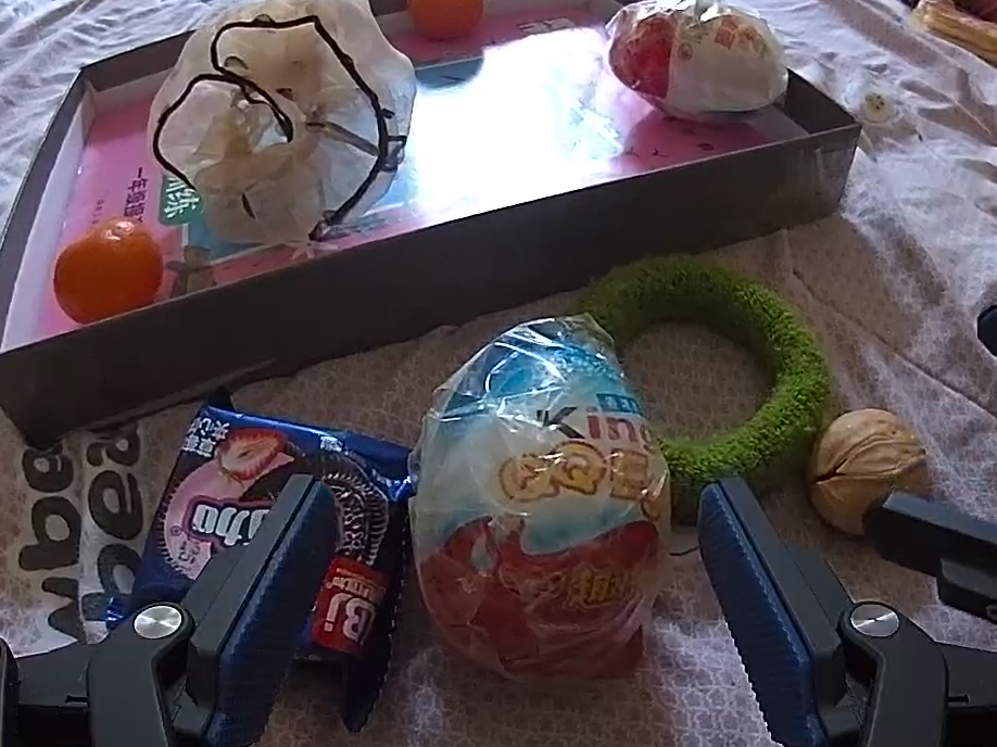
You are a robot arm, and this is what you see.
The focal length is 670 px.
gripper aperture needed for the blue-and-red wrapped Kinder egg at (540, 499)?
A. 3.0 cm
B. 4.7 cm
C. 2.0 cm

B

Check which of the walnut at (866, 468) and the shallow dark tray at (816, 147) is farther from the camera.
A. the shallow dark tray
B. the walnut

A

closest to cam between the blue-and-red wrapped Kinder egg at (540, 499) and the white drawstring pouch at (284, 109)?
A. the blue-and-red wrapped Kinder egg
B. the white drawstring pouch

A

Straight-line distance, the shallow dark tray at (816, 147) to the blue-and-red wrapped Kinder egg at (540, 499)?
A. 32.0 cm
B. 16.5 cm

B

